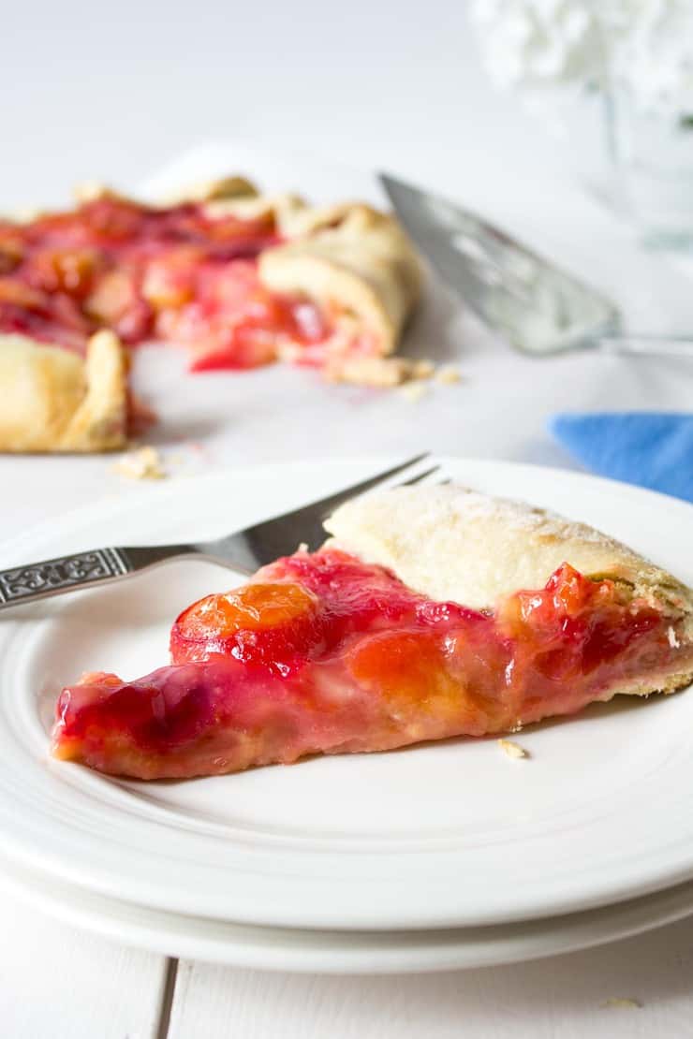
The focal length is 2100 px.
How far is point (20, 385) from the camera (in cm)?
79.7
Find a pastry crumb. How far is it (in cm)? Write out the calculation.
Location: (379, 371)
Edge pixels: (325, 371), (434, 371)
Size in pixels = 434 - 325 = 109 px
Real size ≈ 4.5 cm
Depth = focal length · real size / size in pixels = 2100 · 4.5 / 109 = 86.7 cm
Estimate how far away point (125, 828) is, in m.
0.530
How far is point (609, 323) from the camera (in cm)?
89.2
